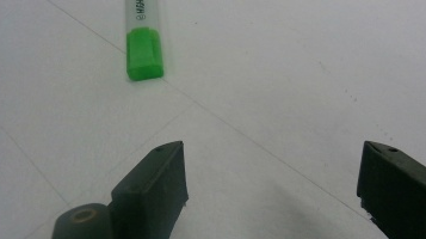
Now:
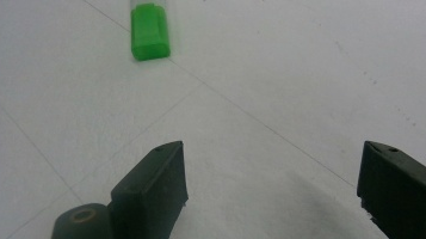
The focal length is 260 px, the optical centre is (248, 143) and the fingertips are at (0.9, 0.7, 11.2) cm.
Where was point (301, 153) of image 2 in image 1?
[286, 167]
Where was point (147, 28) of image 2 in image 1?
[142, 50]
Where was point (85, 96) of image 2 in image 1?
[82, 115]
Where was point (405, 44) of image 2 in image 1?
[382, 64]
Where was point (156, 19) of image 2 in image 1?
[150, 41]
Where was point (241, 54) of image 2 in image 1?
[231, 74]
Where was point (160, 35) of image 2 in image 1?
[154, 57]
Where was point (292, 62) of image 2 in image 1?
[279, 81]
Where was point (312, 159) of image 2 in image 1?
[297, 173]
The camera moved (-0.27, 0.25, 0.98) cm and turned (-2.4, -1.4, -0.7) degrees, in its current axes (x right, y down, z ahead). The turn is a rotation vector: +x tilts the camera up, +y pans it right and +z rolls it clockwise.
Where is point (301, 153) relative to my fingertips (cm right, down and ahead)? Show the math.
Same point in image 1: (286, 167)
Lens distortion: small
With the camera's turn undone = (286, 167) rotated by (2.4, 1.4, 0.7) degrees = (292, 157)
Parallax in x = 292 - 301 = -9 px, too small to triangulate
Depth ≈ 14.1 cm
Right of the camera = (x - centre x) · depth / focal length = (301 - 248) · 14.1 / 260 = 2.9 cm
Down from the camera = (y - centre y) · depth / focal length = (153 - 143) · 14.1 / 260 = 0.5 cm
From the fingertips = (right, down, depth) - fingertips = (2.9, 0.5, 14.1) - (0.9, 0.7, 11.2) = (2.0, -0.2, 2.9) cm
Would the fingertips close on that exact spot? no
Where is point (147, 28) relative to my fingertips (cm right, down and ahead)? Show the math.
Same point in image 1: (142, 50)
Lens distortion: small
With the camera's turn undone = (142, 50) rotated by (2.4, 1.4, 0.7) degrees = (149, 37)
Parallax in y = 37 - 28 = 9 px, too small to triangulate
Depth ≈ 16.9 cm
Right of the camera = (x - centre x) · depth / focal length = (147 - 248) · 16.9 / 260 = -6.6 cm
Down from the camera = (y - centre y) · depth / focal length = (28 - 143) · 16.9 / 260 = -7.5 cm
From the fingertips = (right, down, depth) - fingertips = (-6.6, -7.5, 16.9) - (0.9, 0.7, 11.2) = (-7.5, -8.2, 5.7) cm
Would the fingertips close on that exact spot? no
